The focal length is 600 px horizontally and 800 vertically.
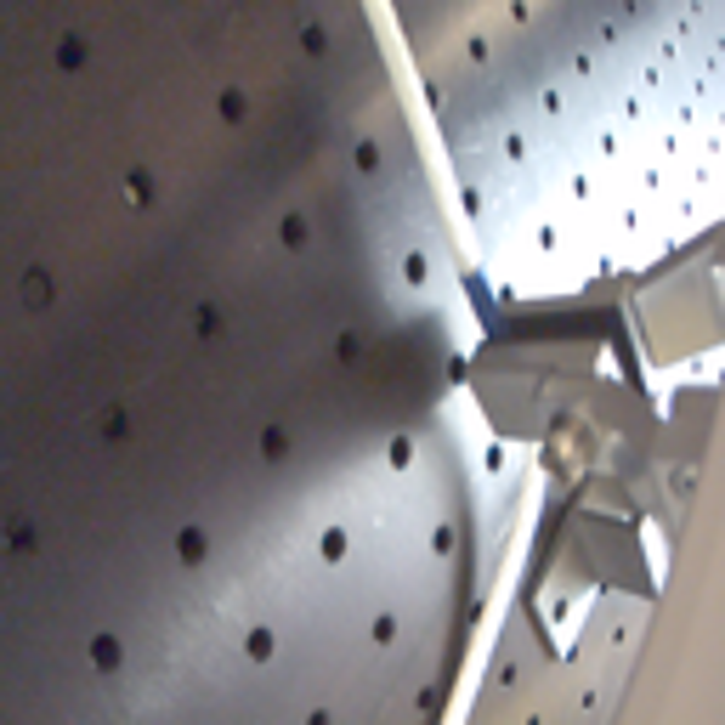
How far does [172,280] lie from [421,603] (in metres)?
0.090

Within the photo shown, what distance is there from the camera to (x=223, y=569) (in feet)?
0.396

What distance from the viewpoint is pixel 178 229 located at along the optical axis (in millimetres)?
112

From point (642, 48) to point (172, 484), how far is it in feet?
0.717

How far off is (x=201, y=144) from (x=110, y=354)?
36mm

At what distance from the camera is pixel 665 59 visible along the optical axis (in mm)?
229

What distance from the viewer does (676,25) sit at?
238 millimetres

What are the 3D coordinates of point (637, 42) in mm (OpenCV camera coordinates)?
(110, -100, 214)

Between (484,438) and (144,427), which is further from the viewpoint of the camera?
(484,438)

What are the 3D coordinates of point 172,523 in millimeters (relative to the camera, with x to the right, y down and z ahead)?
(-39, 24, 114)

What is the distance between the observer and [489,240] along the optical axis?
16.3 cm

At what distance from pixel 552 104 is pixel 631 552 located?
11.2 centimetres

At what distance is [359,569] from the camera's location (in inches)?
5.57

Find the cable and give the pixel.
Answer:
(444, 201)

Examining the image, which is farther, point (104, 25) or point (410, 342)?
point (410, 342)

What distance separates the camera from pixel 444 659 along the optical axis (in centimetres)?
16.0

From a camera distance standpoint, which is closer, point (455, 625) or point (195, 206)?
point (195, 206)

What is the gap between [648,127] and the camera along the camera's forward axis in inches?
8.62
